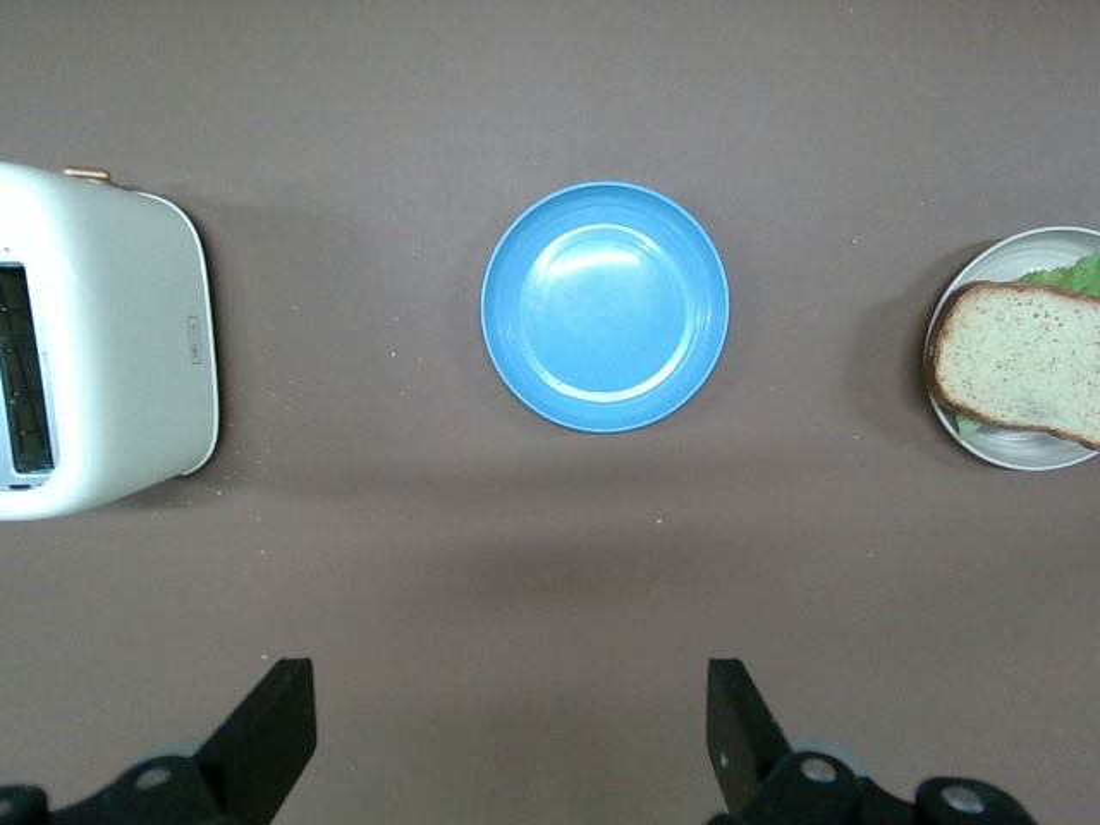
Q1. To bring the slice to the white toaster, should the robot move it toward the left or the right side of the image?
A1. left

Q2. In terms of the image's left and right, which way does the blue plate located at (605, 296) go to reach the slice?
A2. right

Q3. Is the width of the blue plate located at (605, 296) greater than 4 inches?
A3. Yes

